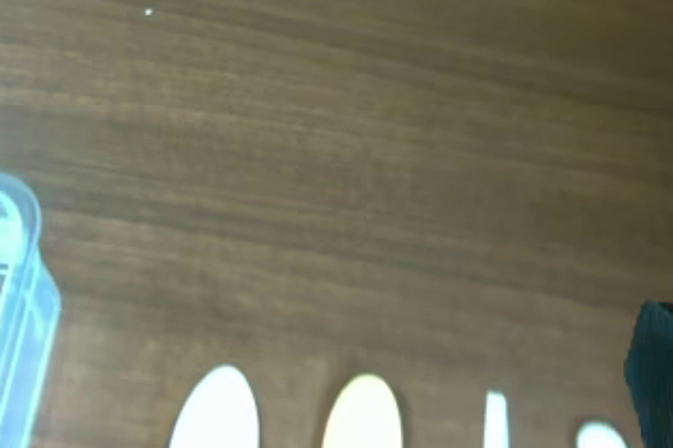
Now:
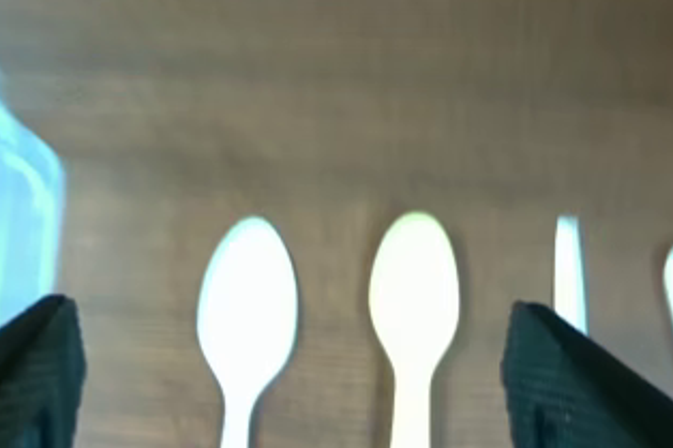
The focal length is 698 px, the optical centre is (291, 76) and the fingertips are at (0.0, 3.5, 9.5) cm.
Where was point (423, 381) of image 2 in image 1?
out of view
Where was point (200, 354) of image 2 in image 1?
out of view
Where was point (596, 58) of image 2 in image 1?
[527, 251]
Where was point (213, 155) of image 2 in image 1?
[196, 302]
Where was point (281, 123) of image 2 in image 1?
[259, 280]
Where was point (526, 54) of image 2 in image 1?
[469, 239]
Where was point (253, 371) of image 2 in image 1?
out of view
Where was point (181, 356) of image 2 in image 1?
out of view
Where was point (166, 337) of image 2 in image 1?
out of view
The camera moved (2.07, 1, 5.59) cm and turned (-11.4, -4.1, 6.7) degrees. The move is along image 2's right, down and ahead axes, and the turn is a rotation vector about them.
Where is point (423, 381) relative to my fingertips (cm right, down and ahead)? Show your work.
Match in image 1: out of view, so can't triangulate
Depth ≈ 26.0 cm
Right of the camera = (x - centre x) * depth / focal length = (423 - 291) * 26.0 / 698 = 4.9 cm
Down from the camera = (y - centre y) * depth / focal length = (381 - 76) * 26.0 / 698 = 11.4 cm
Offset = (right, down, depth) - fingertips = (4.9, 11.4, 26.0) - (0.0, 3.5, 9.5) = (4.9, 7.9, 16.5) cm
Between the fingers? no
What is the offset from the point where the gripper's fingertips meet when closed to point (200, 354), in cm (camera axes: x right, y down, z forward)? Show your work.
Match in image 1: out of view, so can't triangulate
Depth ≈ 26.6 cm
Right of the camera = (x - centre x) * depth / focal length = (200 - 291) * 26.6 / 698 = -3.5 cm
Down from the camera = (y - centre y) * depth / focal length = (354 - 76) * 26.6 / 698 = 10.6 cm
Offset = (right, down, depth) - fingertips = (-3.5, 10.6, 26.6) - (0.0, 3.5, 9.5) = (-3.5, 7.1, 17.1) cm
Between the fingers? no
